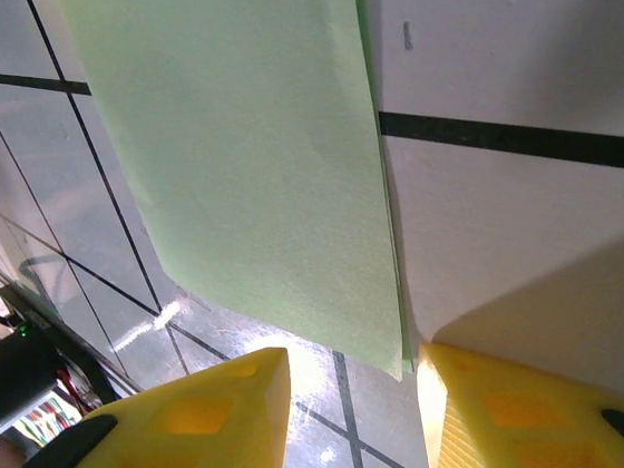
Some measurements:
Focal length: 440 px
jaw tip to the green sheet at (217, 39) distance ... 7.2 centimeters
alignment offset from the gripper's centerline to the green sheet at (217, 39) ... left 2.7 centimeters; up 6.3 centimeters
